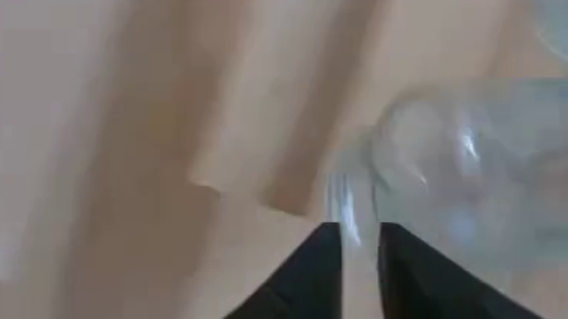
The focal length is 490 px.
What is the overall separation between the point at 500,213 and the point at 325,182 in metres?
0.071

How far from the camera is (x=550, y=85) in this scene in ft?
0.638

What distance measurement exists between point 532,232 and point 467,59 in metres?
0.074

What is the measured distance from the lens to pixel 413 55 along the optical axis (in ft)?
0.597

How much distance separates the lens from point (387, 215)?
7.14 inches

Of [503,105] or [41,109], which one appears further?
[503,105]

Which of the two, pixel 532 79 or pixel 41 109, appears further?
pixel 532 79

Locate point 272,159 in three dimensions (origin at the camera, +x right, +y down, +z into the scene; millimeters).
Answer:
(-4, 0, 174)

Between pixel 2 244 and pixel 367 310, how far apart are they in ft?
0.414

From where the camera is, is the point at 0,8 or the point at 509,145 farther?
the point at 509,145

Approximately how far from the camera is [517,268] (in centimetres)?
19.4

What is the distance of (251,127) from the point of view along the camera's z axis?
0.172m

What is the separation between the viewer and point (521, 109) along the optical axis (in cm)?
18.8

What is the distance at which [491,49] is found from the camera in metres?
0.188

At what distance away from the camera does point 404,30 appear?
0.181 meters

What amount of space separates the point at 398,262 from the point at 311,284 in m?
0.019

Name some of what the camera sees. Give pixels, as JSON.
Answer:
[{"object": "clear vase", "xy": [515, 171]}]

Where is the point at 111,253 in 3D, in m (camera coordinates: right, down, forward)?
(-0.056, 0.031, 0.165)
